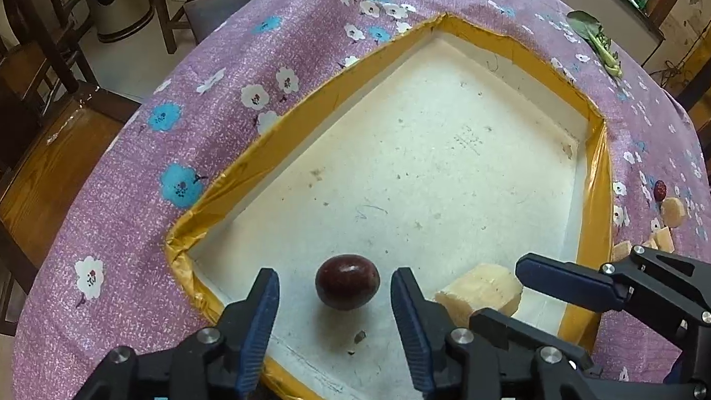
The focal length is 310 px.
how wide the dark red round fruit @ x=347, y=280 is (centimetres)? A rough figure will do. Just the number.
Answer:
3
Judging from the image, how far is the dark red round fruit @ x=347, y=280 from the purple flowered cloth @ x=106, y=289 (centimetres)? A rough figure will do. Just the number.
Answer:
12
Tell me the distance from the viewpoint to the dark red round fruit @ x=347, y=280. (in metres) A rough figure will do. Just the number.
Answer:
0.12
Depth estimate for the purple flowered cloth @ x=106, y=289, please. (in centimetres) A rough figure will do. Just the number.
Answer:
12
